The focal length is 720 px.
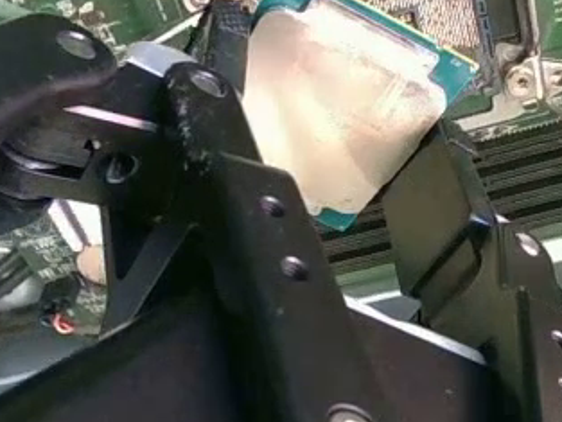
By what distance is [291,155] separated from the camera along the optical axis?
0.487 ft

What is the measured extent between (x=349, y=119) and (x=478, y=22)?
0.077m

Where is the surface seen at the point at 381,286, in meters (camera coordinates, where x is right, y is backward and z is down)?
(0.036, -0.259, 0.027)

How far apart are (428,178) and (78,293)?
0.161 metres

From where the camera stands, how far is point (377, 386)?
7.0 centimetres

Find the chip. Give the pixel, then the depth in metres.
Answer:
(343,112), 0.142 metres

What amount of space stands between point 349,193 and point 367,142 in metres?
0.014

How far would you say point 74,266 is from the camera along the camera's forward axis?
0.850 ft

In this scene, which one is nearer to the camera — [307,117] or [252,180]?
[252,180]

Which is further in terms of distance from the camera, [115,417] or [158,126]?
[158,126]

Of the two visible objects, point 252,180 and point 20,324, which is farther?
point 20,324

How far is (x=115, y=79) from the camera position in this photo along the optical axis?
0.108 meters

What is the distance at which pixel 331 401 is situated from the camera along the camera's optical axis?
0.066 m

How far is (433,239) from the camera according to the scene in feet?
0.430

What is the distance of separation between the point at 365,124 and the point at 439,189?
0.066 feet

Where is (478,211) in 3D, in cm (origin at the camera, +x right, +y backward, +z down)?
(3.5, -12.5, 0.0)

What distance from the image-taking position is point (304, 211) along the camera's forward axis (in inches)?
3.49

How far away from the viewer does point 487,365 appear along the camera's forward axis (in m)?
0.094
